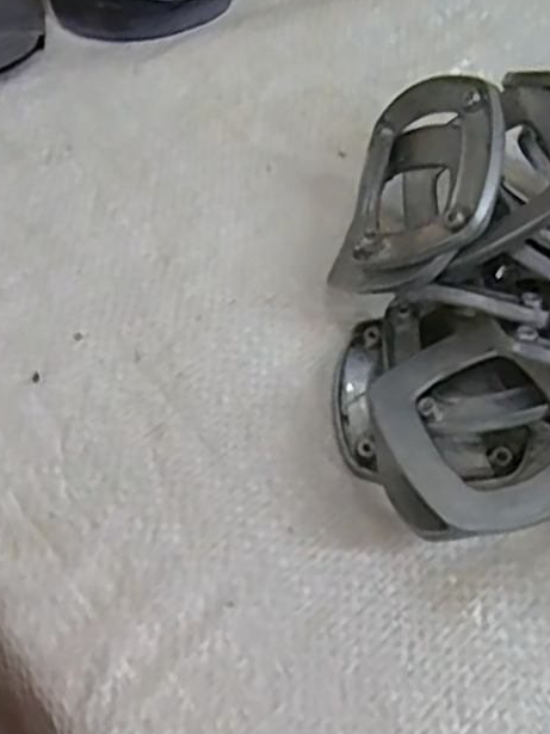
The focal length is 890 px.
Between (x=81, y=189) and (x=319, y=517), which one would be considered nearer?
(x=319, y=517)

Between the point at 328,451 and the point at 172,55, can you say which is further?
the point at 172,55

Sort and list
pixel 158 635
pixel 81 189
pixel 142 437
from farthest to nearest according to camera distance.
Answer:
pixel 81 189 → pixel 142 437 → pixel 158 635

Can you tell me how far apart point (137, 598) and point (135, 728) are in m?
0.032

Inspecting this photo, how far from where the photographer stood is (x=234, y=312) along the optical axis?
11.71 inches

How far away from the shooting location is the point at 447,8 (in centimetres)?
34.7

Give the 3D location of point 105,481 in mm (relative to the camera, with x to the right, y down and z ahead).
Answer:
(-50, 34, 273)

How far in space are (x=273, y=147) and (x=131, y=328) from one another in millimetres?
92

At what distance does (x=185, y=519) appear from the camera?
0.876 ft

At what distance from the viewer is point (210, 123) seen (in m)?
0.332

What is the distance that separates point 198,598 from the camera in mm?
257

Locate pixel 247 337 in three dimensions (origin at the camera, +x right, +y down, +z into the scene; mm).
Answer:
(-9, -10, 293)

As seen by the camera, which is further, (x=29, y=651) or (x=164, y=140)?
(x=164, y=140)

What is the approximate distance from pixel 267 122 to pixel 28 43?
103 millimetres

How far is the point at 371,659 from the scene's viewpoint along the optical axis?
0.816ft

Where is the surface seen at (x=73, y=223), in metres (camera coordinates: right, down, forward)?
(-0.071, -0.051, 0.315)

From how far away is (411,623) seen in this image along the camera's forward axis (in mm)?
252

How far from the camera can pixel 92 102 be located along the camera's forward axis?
342mm

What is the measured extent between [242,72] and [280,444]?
0.156m

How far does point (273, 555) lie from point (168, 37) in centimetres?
21.4

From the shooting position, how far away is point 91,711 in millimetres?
247

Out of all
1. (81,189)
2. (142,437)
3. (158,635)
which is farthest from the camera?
(81,189)

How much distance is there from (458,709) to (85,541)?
0.113 metres
